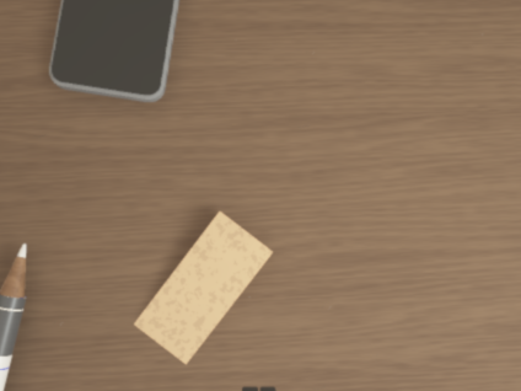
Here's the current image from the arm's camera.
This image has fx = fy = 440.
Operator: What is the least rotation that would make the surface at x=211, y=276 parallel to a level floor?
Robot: 9 degrees
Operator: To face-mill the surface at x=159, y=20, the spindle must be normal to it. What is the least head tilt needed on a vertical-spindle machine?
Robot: 0 degrees
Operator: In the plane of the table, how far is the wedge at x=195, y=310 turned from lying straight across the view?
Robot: 53 degrees
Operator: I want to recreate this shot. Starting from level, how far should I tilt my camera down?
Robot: 80 degrees
